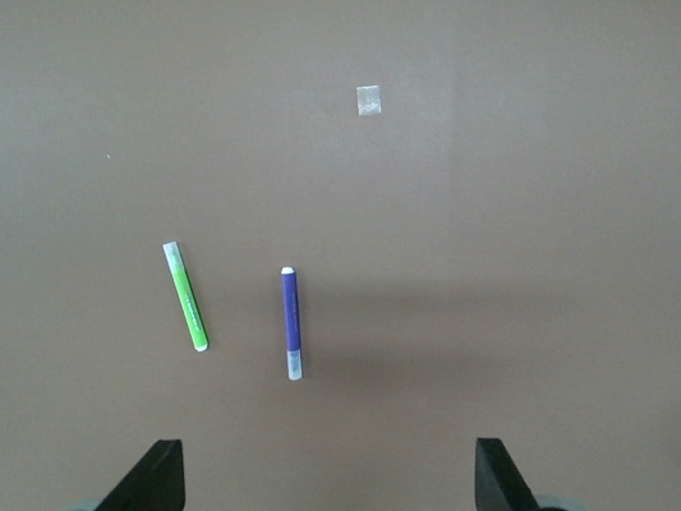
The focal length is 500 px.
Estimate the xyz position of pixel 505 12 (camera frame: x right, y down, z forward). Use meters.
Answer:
(0.169, -0.249, 0.501)

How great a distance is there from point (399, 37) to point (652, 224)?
1.098ft

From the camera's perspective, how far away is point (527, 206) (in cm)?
52.8

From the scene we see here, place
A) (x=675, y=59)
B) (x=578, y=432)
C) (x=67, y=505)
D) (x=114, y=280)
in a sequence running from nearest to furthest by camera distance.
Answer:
(x=675, y=59) → (x=578, y=432) → (x=114, y=280) → (x=67, y=505)

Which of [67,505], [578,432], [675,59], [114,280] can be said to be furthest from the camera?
[67,505]

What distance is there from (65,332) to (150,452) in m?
0.555

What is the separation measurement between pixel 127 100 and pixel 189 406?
36.7 cm

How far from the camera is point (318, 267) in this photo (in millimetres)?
566

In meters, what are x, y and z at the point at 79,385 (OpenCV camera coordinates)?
(-0.325, 0.162, 0.626)

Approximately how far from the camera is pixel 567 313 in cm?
53.9

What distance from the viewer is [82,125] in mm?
575

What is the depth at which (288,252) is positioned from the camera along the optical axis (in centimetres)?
56.8

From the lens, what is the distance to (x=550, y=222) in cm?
52.7

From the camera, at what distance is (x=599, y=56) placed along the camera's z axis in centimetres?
49.6

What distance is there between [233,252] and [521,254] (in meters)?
0.325

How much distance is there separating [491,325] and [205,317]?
0.333 metres

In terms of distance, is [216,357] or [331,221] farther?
[216,357]

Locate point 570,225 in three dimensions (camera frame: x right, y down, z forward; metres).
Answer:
(0.249, -0.032, 0.525)

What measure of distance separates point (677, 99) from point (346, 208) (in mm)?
362

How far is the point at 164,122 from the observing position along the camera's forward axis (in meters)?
0.562

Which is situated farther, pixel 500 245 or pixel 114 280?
pixel 114 280

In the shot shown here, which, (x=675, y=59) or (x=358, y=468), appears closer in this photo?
(x=675, y=59)

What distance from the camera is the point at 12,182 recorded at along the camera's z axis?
0.595 m
